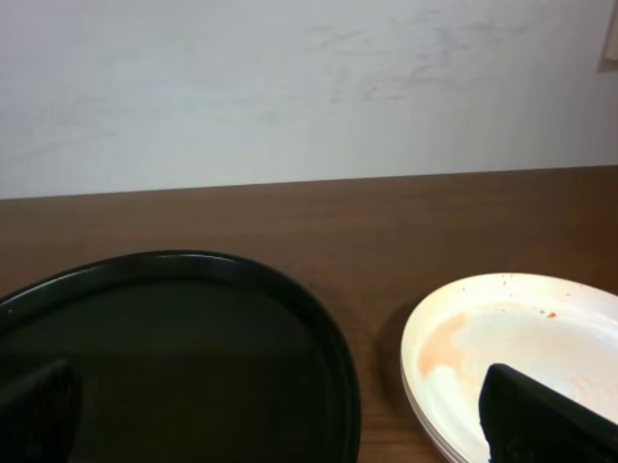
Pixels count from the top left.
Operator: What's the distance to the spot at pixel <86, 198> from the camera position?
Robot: 63.9 cm
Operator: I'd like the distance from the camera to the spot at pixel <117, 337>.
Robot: 35.5 cm
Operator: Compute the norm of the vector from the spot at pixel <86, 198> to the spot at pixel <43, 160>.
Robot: 8.8 cm
